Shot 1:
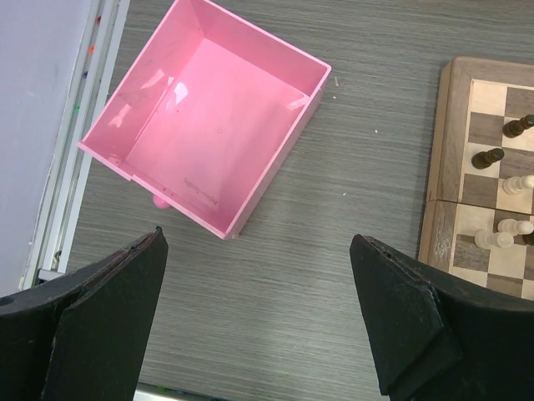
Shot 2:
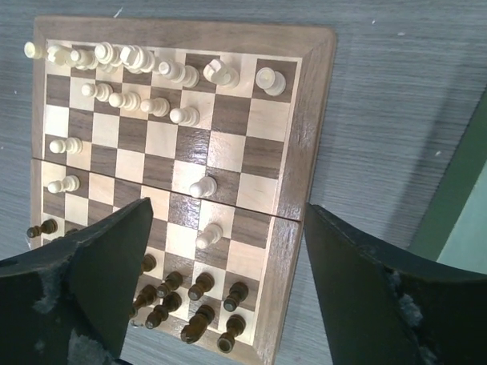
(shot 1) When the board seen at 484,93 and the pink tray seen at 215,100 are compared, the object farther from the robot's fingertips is the board.
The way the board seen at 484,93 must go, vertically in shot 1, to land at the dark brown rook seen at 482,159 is down.
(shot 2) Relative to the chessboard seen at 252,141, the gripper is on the left.
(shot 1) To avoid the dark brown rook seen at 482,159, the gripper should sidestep left.
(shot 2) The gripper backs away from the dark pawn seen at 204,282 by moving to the right.
